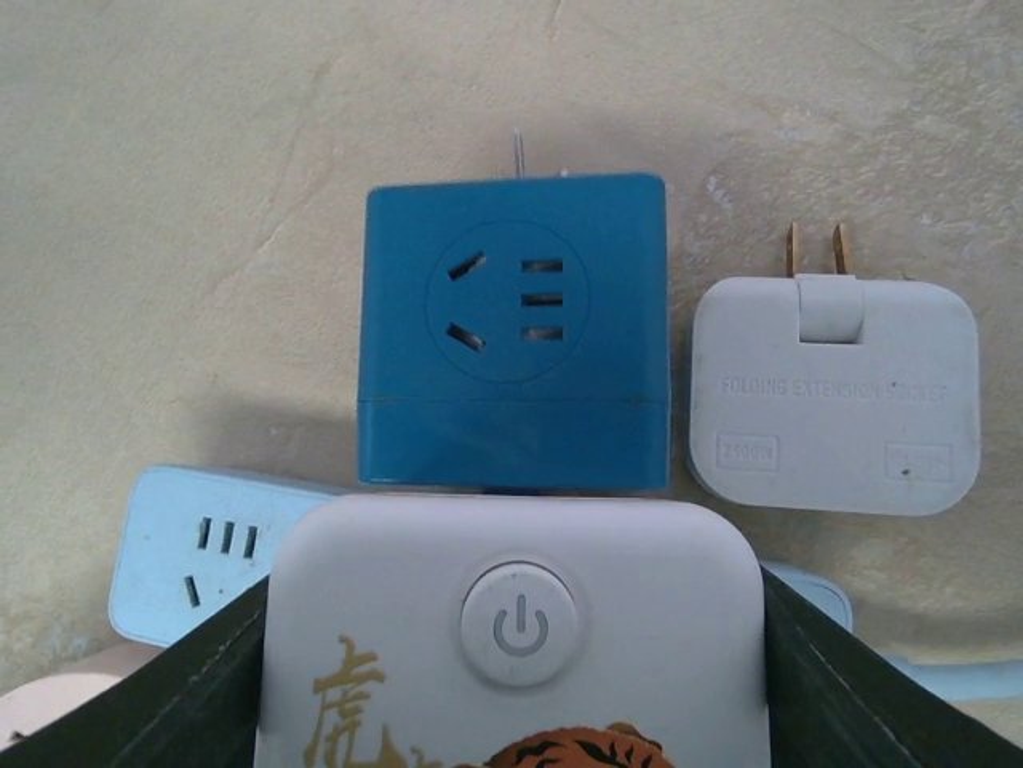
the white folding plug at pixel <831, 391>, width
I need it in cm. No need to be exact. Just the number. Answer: 6
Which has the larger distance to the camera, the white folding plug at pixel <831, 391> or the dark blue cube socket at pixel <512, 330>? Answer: white folding plug
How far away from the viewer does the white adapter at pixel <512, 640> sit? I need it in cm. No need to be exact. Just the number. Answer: 6
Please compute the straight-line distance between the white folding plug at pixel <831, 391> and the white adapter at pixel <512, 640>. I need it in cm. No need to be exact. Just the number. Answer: 11
